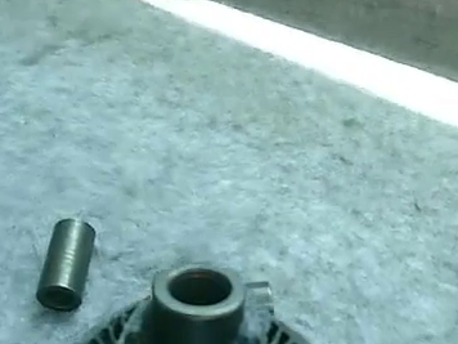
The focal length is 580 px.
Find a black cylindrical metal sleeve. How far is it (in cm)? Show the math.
Position in the image: (64, 271)
Edges: (55, 309), (77, 221)
Apparent size = sqrt((77 - 55)^2 + (309 - 221)^2) = 91 px
True size: about 3.8 cm
Depth = focal length * true size / apparent size = 580 * 3.8 / 91 = 24.2 cm
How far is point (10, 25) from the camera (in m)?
0.372
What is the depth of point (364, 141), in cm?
31.0
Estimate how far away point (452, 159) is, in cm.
30.3
